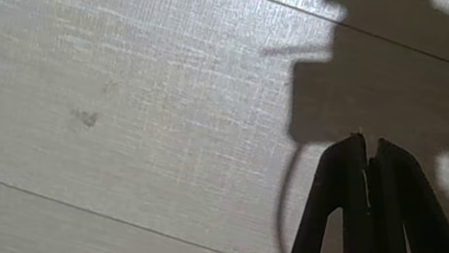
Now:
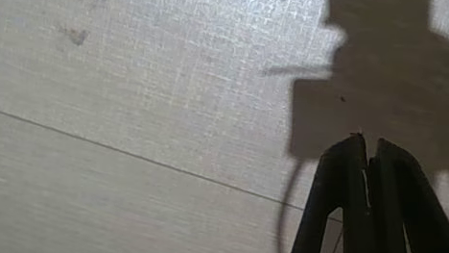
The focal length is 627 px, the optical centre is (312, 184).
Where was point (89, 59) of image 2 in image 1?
[100, 139]
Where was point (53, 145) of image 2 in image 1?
[65, 218]
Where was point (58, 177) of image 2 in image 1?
[70, 248]
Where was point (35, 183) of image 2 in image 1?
out of view
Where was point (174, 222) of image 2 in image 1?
out of view
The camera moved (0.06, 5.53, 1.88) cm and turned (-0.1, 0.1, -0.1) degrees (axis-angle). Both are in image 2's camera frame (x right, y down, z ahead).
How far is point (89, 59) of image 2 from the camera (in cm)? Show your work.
Match in image 1: (100, 139)
Lens distortion: small
With the camera's turn undone = (100, 139) rotated by (0.1, -0.1, 0.1) degrees = (99, 138)
Parallax in y = 138 - 59 = 79 px
Pixels from centre = 138 - 184 = -46 px
Depth = (focal length × move down - pixels from centre × move ahead) / parallax = (627 × 5.53 - (-46) × 1.88) / 79 = (3467.31 - (-86.48)) / 79 = 3553.79 / 79 = 45.0 cm
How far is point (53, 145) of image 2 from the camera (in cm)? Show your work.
Match in image 1: (65, 218)
Lens distortion: small
With the camera's turn undone = (65, 218) rotated by (0.1, -0.1, 0.1) degrees = (64, 216)
Parallax in y = 216 - 145 = 71 px
Pixels from centre = 216 - 184 = 32 px
Depth = (focal length × move down - pixels from centre × move ahead) / parallax = (627 × 5.53 - 32 × 1.88) / 71 = (3467.31 - 60.16) / 71 = 3407.15 / 71 = 48.0 cm
